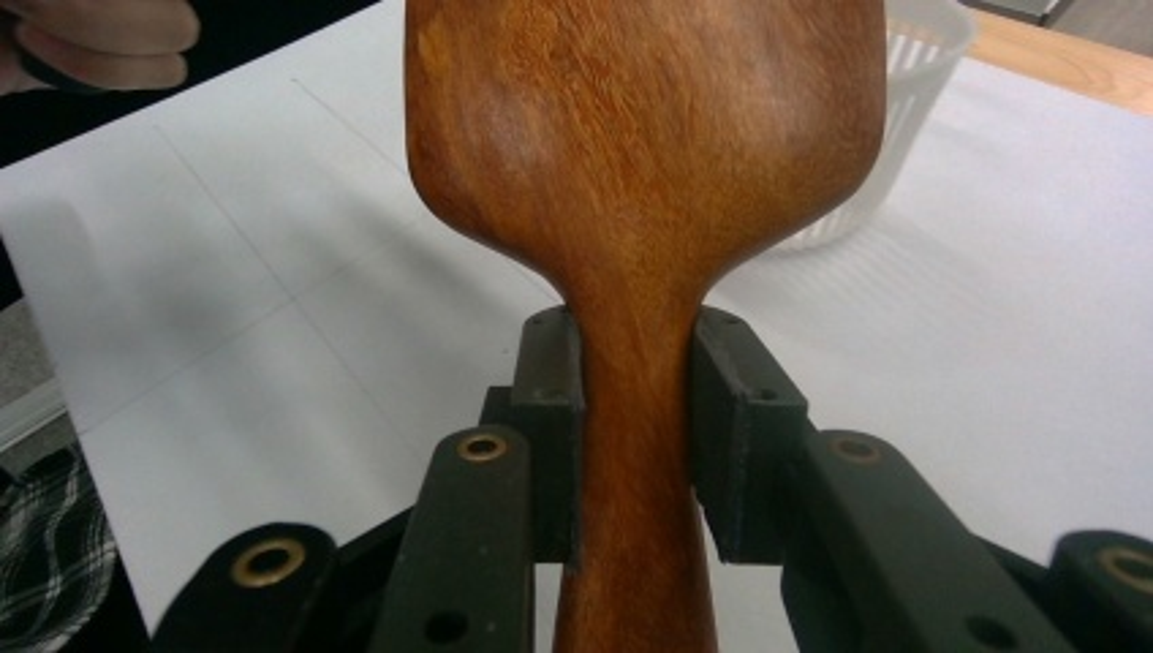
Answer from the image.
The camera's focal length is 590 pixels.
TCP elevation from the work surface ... 123 mm
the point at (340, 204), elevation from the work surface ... 0 mm
